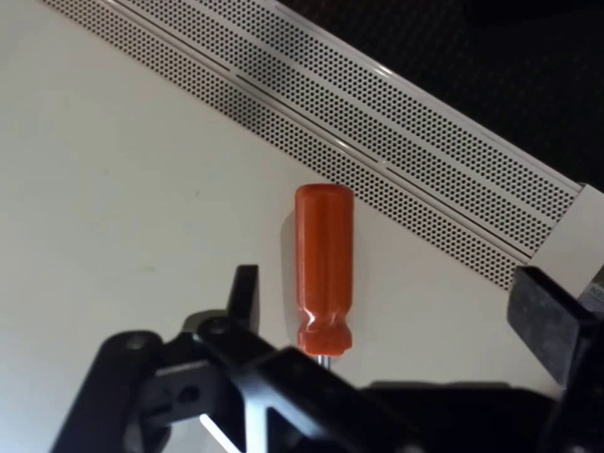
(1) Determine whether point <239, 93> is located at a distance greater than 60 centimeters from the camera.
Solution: no
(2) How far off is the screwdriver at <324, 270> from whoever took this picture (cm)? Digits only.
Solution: 22.5
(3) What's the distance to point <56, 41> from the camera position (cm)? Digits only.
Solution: 24.9
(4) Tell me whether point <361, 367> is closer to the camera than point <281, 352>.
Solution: no
